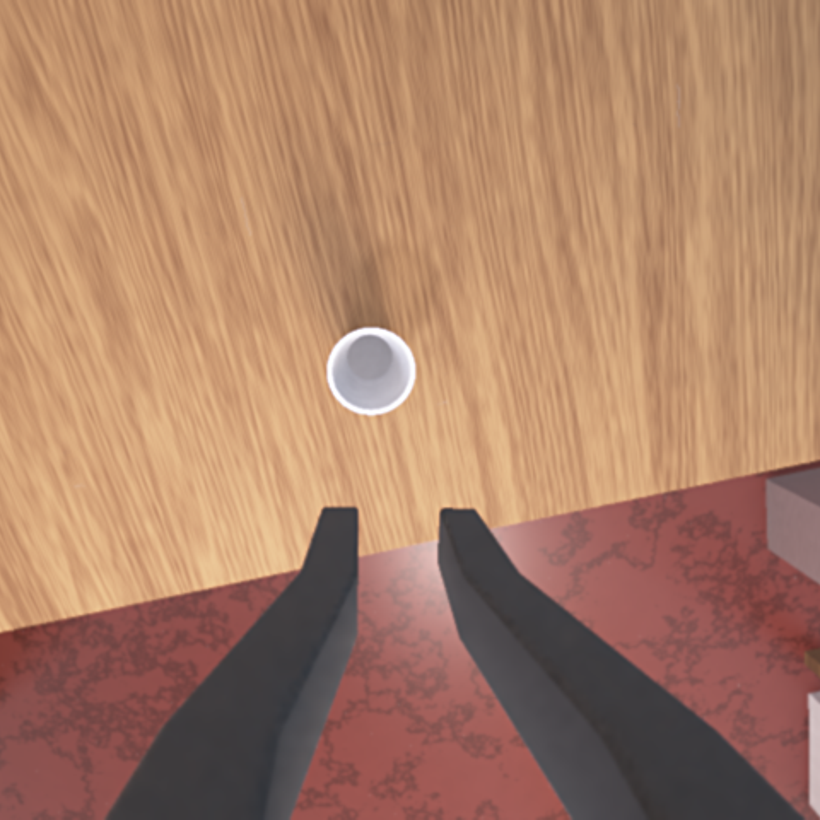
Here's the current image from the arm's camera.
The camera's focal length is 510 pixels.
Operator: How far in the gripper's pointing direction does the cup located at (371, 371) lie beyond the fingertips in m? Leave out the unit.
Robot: 0.361
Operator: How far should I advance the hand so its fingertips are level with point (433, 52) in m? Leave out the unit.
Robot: 0.352
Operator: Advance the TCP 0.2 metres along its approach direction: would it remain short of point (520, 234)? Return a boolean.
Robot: true
